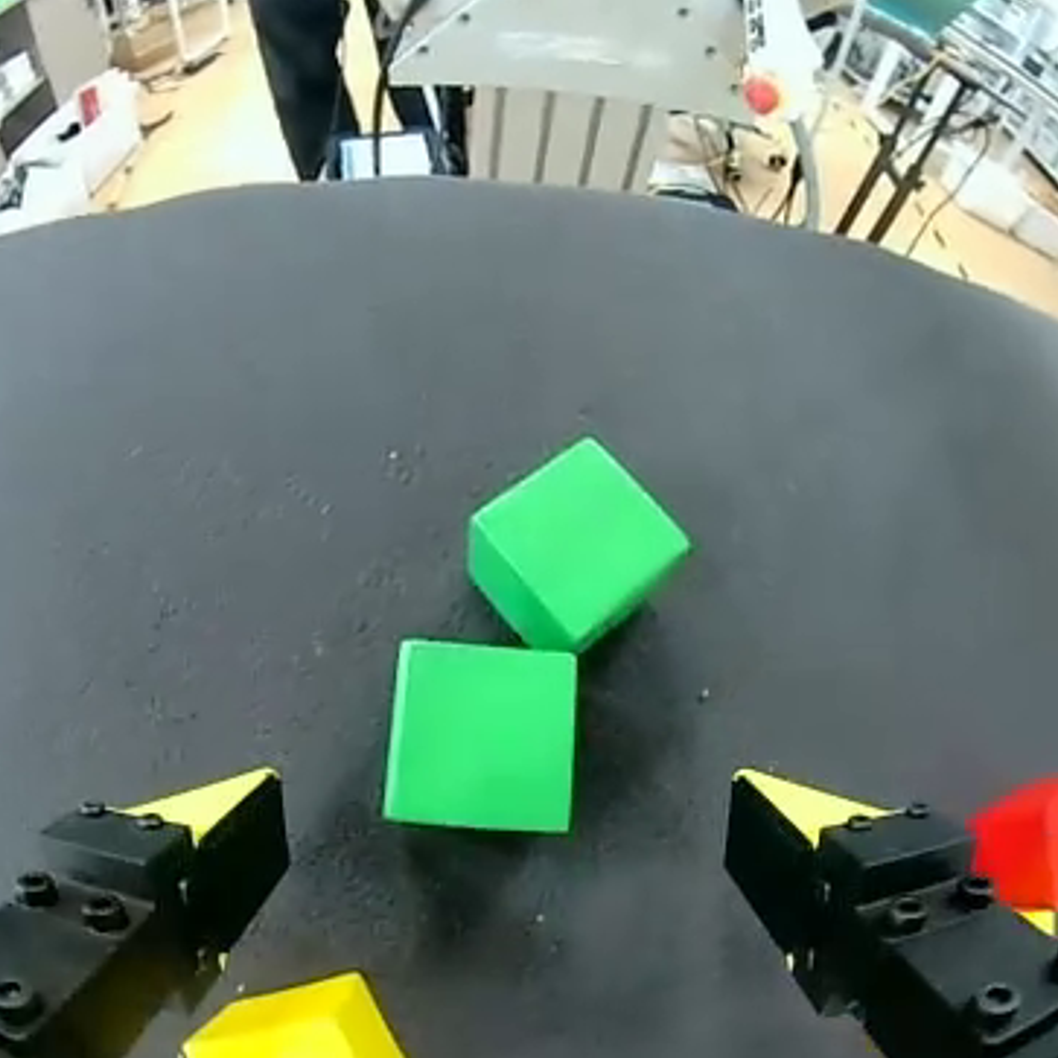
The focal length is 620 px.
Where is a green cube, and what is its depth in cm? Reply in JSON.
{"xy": [572, 543], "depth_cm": 10.9}
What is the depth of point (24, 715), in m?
0.110
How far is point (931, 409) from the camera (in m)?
0.180
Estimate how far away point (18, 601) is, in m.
0.120
